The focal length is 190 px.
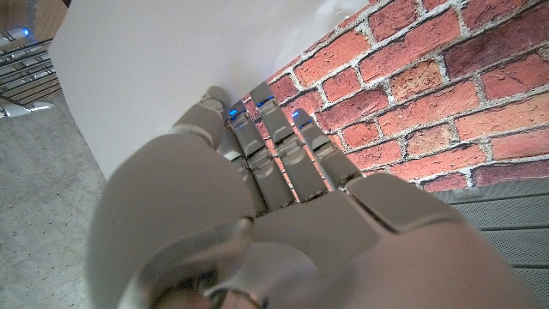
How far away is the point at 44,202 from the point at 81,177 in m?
0.123

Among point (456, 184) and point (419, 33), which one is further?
point (456, 184)

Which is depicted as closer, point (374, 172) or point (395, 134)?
point (395, 134)

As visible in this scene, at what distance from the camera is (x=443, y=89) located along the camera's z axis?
1.336 ft

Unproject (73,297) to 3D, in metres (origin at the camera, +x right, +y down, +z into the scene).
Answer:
(-0.700, 0.450, 0.679)

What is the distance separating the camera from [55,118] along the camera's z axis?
746mm

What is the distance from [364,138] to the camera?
0.527m

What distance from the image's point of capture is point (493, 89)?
37.4 centimetres

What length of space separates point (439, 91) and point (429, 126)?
0.074 metres

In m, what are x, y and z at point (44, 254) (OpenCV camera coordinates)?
(-0.768, 0.296, 0.649)

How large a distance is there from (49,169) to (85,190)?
0.123 m

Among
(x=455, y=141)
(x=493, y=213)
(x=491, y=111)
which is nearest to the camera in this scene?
(x=491, y=111)

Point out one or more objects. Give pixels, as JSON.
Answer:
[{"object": "white sheet", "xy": [163, 69]}]

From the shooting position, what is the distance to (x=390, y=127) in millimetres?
487

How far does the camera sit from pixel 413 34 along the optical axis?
0.398 m

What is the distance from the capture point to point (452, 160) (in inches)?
18.28

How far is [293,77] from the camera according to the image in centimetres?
53.2

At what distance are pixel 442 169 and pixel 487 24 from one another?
286 millimetres
